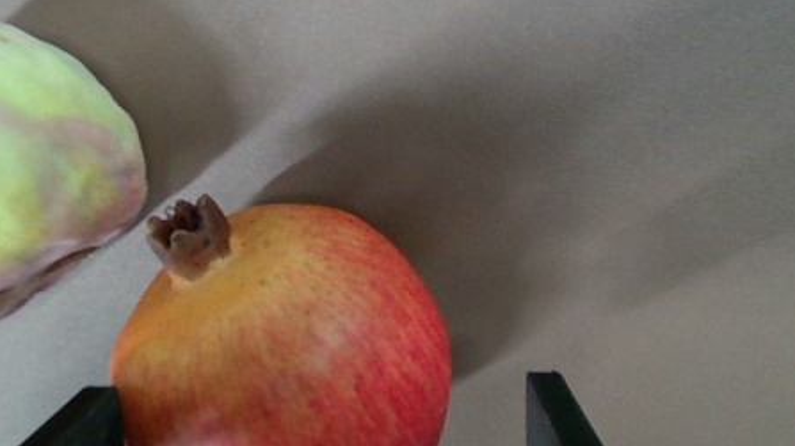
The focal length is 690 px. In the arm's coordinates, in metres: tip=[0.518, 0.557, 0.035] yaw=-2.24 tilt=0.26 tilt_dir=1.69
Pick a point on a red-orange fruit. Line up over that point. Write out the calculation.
Red-orange fruit: at (281, 377)
Spot straight below the gripper: (325, 388)
Error right in the image ≈ -0.001 m
Error up in the image ≈ 0.024 m
Image right, in the arm's axes = (cos(yaw), sin(yaw)) = (cos(-2.24), sin(-2.24)) = (-0.620, -0.784)
Image up, in the arm's axes = (-sin(yaw), cos(yaw)) = (0.784, -0.620)
Move = error right * image right + error up * image up = -0.001 * (-0.620, -0.784) + 0.024 * (0.784, -0.620) = (0.019, -0.014) m
New position = tip + move = (0.518, 0.557) + (0.019, -0.014) = (0.537, 0.543) m
Length of the move = sqrt(0.019^2 + (-0.014)^2) = 0.024 m
Already lined up (within 0.02 m)? 0.024 >= 0.02, so no
